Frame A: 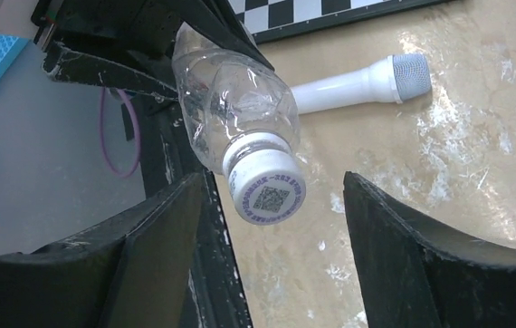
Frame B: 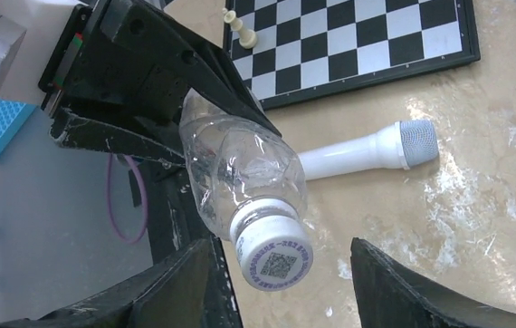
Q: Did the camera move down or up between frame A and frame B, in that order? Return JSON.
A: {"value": "up"}
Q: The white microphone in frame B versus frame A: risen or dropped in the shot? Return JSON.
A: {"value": "dropped"}
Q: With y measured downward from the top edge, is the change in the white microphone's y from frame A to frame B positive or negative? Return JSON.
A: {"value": "positive"}
